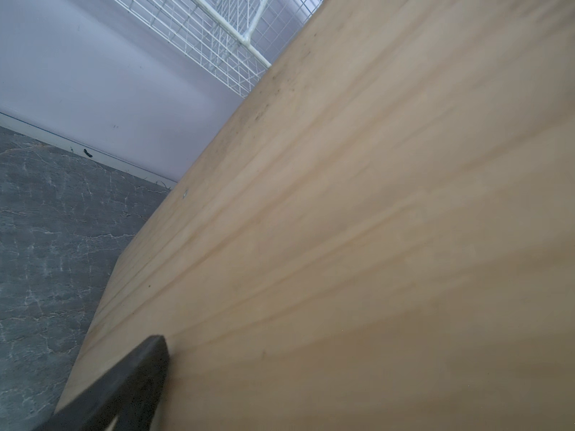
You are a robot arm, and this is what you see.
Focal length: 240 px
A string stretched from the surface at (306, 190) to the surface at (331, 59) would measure 50 millimetres.
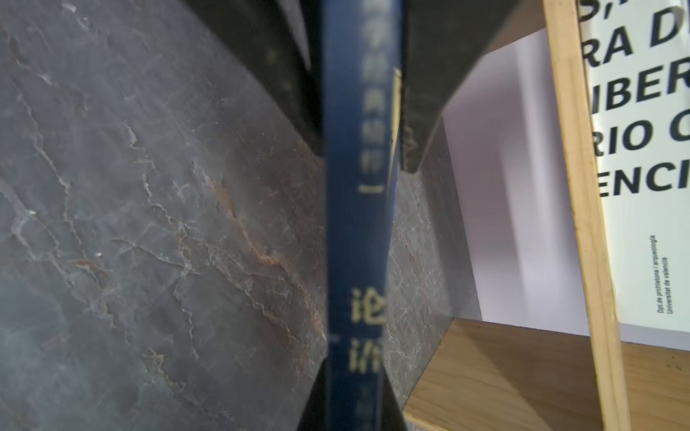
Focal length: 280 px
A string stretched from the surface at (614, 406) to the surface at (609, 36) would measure 234 millimetres.
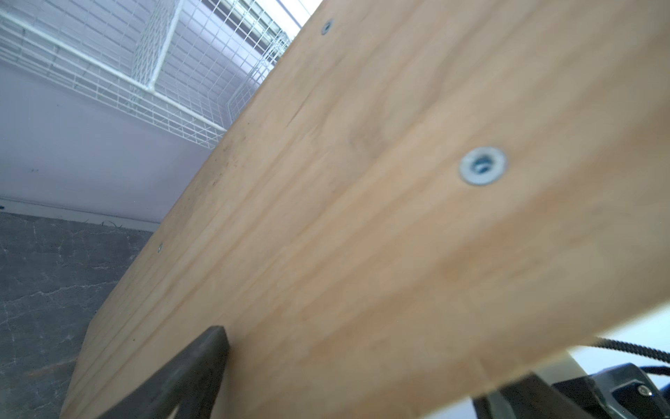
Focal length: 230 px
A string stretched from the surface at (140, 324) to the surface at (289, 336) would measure 150 millimetres.
